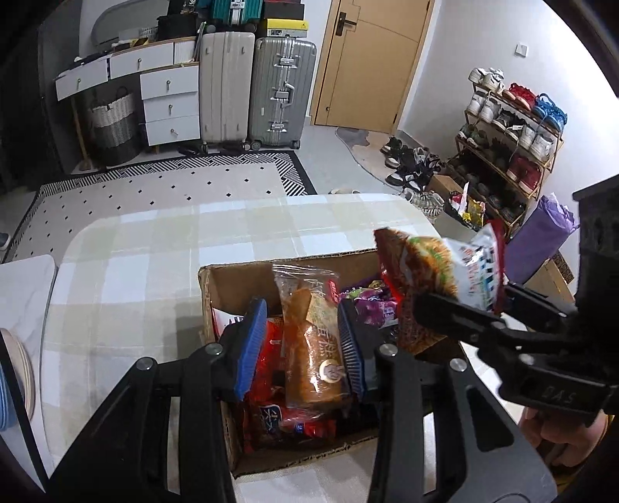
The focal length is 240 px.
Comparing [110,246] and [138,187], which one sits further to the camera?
[138,187]

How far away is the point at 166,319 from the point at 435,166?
2.182 metres

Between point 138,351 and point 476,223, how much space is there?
127.0 cm

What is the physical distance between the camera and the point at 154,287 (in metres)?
0.284

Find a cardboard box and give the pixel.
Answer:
(231,279)

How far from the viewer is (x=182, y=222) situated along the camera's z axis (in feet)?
1.232

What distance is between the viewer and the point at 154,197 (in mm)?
1179

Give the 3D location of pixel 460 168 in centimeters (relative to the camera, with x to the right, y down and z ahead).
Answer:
(121.8, -59.8, 153.1)

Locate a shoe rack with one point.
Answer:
[510, 147]

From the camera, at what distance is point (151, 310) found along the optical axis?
0.261 metres

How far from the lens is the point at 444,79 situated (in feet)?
5.512

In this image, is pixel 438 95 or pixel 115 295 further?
pixel 438 95

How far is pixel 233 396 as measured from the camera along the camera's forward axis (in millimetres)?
62

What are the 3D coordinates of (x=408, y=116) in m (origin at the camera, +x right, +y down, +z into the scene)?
(1.229, -1.544, 2.386)

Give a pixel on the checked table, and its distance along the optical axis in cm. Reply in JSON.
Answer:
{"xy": [154, 247], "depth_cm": 32.8}

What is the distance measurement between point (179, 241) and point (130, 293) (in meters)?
0.120

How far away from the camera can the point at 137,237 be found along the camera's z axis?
0.334 metres

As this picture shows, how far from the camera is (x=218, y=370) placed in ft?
0.220

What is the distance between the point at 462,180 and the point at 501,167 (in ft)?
1.236

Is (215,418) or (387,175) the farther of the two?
(387,175)

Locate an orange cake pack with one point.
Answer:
(313, 348)
